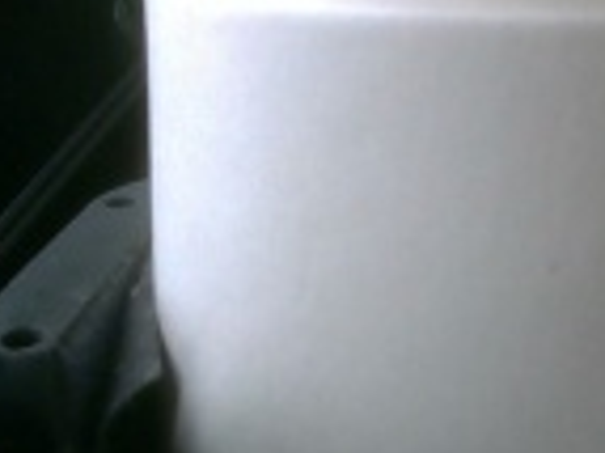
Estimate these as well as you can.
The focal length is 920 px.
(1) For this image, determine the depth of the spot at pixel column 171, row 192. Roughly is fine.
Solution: 7 centimeters
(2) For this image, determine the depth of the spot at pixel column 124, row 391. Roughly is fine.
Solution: 7 centimeters
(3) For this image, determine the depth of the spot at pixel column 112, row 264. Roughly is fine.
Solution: 8 centimeters
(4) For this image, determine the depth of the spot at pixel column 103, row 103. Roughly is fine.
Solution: 146 centimeters
